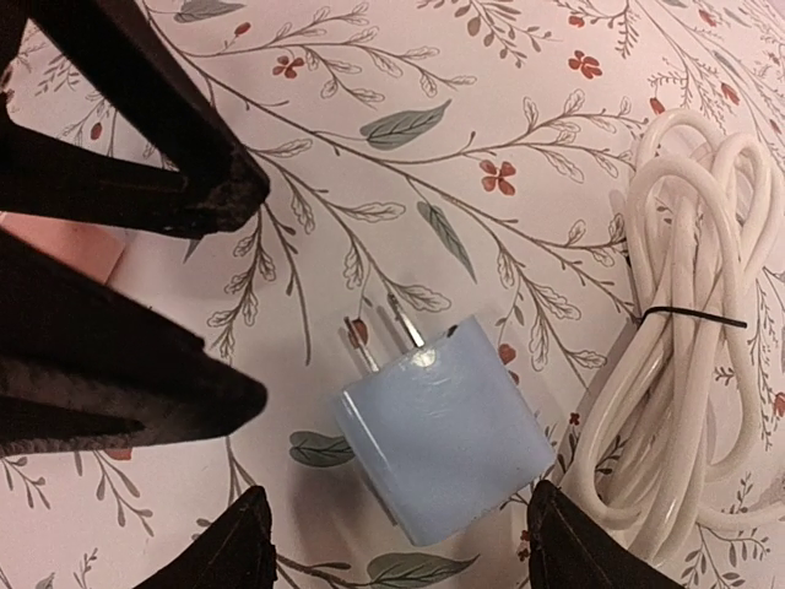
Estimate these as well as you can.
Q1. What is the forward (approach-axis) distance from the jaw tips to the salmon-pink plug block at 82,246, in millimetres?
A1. 30 millimetres

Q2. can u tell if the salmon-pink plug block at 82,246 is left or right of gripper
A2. Left

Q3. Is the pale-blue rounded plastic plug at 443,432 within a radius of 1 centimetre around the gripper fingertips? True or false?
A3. False

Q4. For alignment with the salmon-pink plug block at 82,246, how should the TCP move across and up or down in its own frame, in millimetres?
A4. Left: 90 millimetres, up: 59 millimetres

